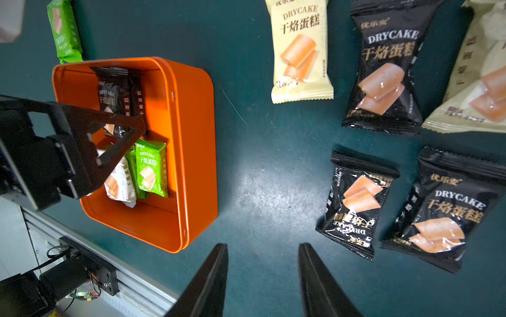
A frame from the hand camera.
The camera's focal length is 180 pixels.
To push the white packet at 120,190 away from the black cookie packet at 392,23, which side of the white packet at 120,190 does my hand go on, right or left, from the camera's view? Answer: right
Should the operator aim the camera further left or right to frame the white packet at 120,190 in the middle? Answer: left
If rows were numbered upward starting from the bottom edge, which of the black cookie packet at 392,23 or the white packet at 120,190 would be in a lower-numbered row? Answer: the white packet
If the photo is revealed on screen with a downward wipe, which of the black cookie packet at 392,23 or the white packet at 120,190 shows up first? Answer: the black cookie packet
